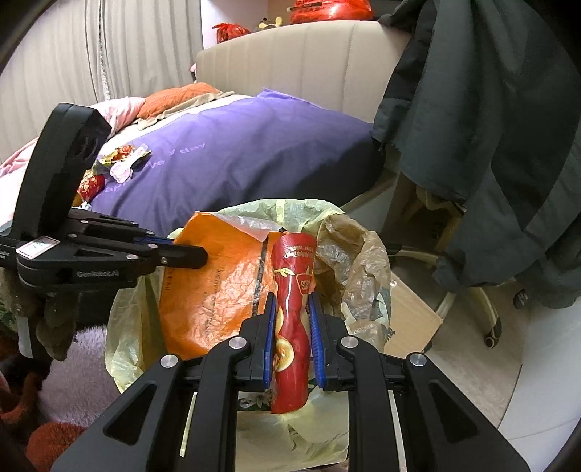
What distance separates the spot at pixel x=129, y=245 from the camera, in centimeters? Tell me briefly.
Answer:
Its depth is about 12 cm.
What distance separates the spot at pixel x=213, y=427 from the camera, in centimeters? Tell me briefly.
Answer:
Its depth is about 4 cm.
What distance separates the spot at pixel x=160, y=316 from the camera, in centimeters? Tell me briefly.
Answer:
Its depth is about 16 cm.
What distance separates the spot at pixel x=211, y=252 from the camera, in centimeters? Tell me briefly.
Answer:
Its depth is about 18 cm.
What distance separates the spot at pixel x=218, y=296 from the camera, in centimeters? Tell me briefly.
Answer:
Its depth is about 16 cm.
